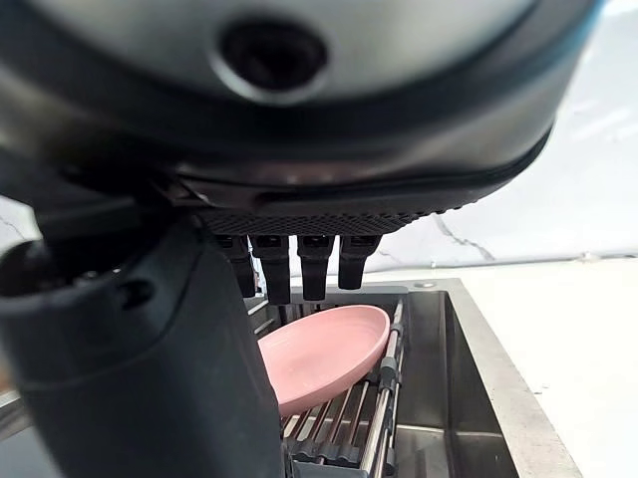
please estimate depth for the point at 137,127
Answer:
About 2.0 in.
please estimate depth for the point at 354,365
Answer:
About 11.2 in.
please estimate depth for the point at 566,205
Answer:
About 18.1 in.
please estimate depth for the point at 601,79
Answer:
About 16.2 in.
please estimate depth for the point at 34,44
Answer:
About 1.6 in.
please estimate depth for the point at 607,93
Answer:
About 16.2 in.
